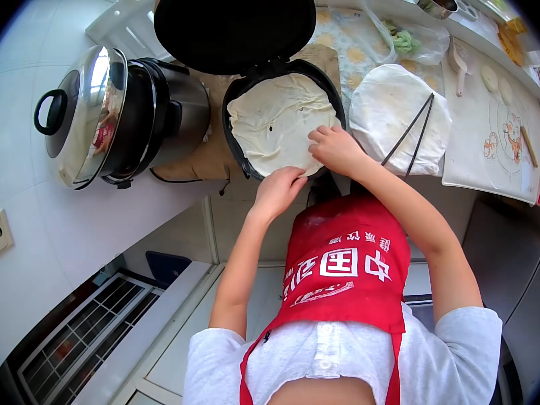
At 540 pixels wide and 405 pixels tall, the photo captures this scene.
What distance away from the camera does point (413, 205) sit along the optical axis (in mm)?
283

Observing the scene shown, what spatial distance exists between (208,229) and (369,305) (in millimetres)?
1483

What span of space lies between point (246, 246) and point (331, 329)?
0.227 metres

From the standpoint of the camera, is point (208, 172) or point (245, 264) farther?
point (208, 172)

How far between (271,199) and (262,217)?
38 millimetres

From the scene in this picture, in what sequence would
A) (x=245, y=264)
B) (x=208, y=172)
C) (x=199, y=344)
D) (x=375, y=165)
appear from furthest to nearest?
(x=208, y=172)
(x=245, y=264)
(x=375, y=165)
(x=199, y=344)

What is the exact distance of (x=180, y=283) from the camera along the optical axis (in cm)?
134.8

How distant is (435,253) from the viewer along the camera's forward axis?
245 millimetres

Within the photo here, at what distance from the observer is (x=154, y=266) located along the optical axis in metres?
1.910

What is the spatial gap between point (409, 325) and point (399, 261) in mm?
290

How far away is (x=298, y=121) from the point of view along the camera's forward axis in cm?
45.9

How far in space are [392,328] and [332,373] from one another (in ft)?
0.280

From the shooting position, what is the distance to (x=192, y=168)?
612mm

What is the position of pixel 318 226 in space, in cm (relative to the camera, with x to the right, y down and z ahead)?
(14.8, 7.2, 62.2)

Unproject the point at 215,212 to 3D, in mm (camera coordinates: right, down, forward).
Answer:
(-409, 73, 1524)

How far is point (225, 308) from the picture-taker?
1.132 ft

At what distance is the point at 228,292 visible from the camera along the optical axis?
1.161ft

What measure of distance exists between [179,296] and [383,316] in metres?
1.365

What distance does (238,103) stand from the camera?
0.468 m

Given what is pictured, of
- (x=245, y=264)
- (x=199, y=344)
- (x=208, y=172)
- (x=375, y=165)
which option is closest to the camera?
(x=199, y=344)

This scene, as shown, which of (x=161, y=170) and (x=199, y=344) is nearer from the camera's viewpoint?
(x=199, y=344)

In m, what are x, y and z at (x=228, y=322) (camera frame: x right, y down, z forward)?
(-0.077, 0.220, 0.330)
